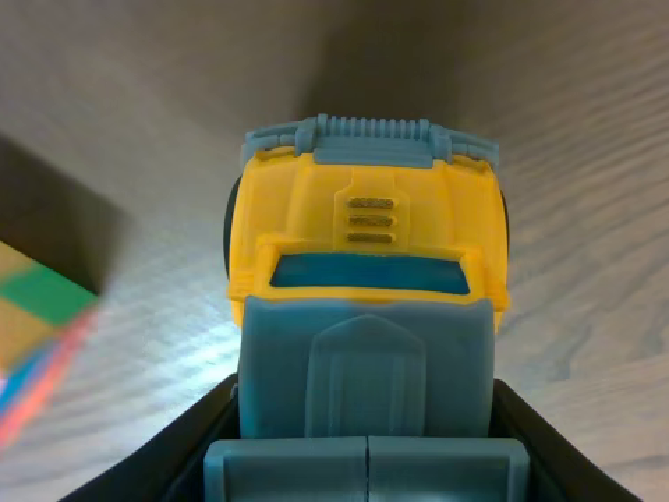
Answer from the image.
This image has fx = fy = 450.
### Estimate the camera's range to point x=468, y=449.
Relative to the camera, point x=468, y=449 sits at a depth of 6.7cm.

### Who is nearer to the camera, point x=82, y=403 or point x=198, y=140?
Looking at point x=82, y=403 and point x=198, y=140, what sits nearer the lens is point x=198, y=140.

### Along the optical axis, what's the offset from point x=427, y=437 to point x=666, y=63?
Point x=666, y=63 sits deeper in the scene than point x=427, y=437, by 6.1cm.

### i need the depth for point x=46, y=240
The distance between the lens and point x=46, y=240 is 15.6cm.

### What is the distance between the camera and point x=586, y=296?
Point x=586, y=296 lies at roughly 15.5cm from the camera.

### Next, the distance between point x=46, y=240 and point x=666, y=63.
Taking depth into account, point x=46, y=240 and point x=666, y=63 are 20.8cm apart.

